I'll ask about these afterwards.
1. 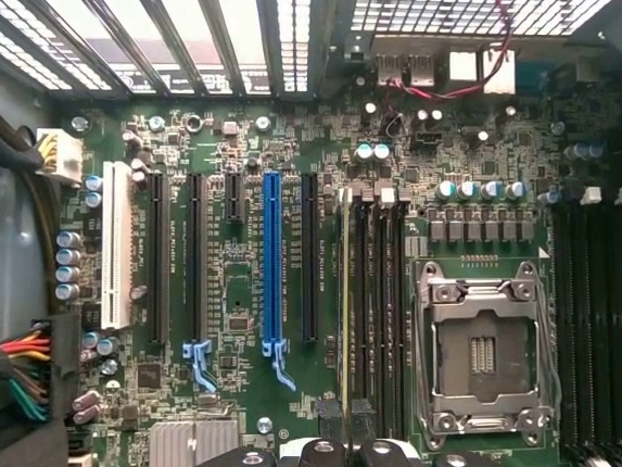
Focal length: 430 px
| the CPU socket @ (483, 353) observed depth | 23 cm. |
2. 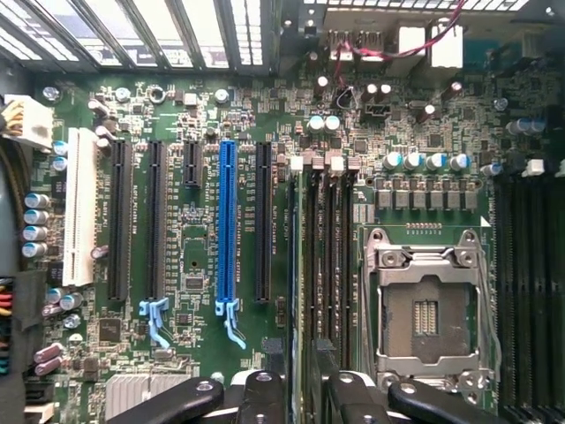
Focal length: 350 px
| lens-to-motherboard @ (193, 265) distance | 20 cm. |
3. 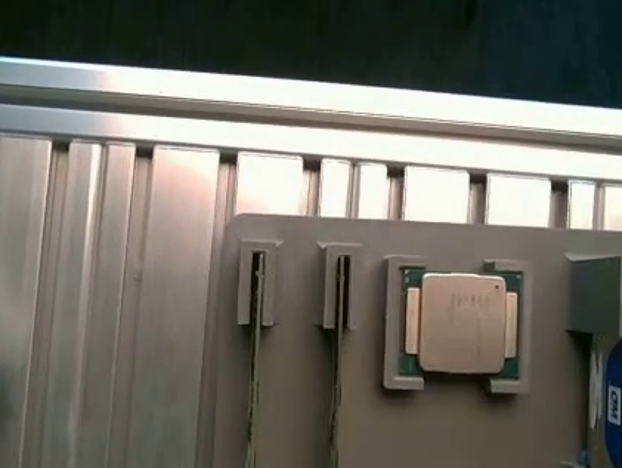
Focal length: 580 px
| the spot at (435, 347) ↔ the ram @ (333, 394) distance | 5 cm. |
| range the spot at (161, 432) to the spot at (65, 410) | 5 cm. |
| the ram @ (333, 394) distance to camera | 26 cm. |
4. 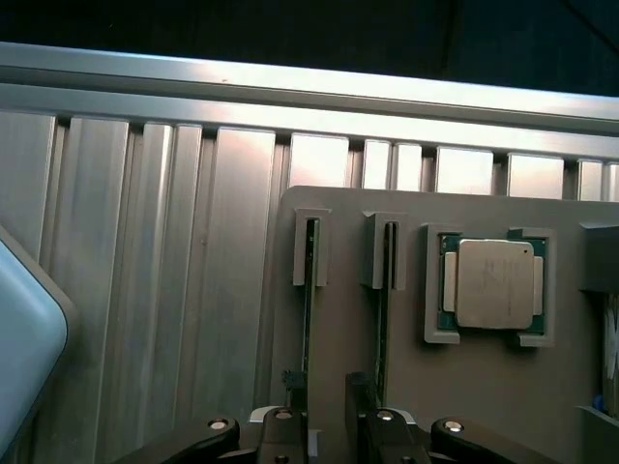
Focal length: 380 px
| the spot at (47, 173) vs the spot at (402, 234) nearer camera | The spot at (402, 234). |
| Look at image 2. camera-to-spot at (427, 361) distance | 20 cm. |
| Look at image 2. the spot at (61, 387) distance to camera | 19 cm. |
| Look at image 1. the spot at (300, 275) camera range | 24 cm. |
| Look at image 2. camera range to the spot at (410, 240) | 21 cm. |
